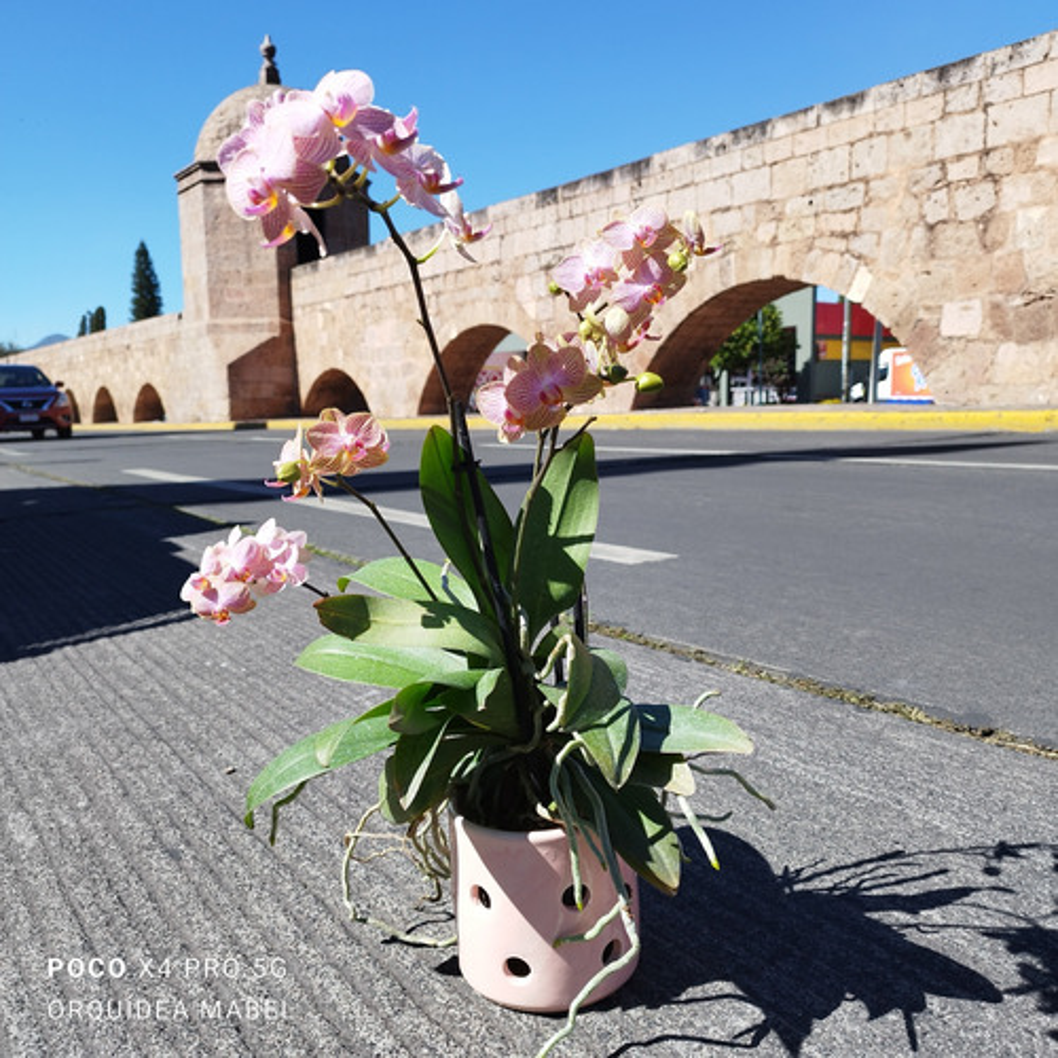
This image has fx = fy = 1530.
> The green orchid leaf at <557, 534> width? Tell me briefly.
5.4 cm
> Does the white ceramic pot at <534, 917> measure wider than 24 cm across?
Nope
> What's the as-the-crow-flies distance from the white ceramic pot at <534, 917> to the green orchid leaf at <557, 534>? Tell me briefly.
27.3 cm or so.
